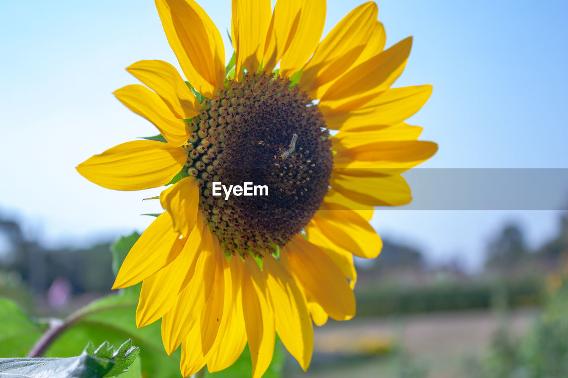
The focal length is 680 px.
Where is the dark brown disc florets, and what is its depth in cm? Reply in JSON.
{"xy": [261, 156], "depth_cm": 41.0}
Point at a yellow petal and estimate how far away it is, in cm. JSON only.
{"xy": [190, 297], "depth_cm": 37.8}
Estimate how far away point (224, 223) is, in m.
0.410
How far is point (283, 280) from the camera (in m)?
0.432
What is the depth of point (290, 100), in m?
0.432
